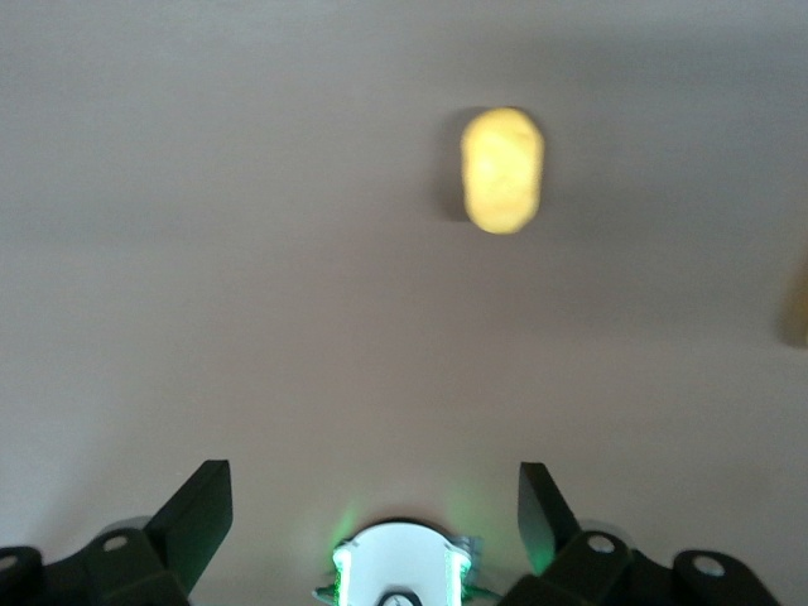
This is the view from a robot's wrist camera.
Query: Ignore everything else; how wide is the pale yellow potato in millimetres?
Result: 55mm
Query: Checking: how far is the pale yellow potato from my camera right now in millimetres?
Result: 329mm
Query: how long the pale yellow potato is in millimetres?
Result: 88mm
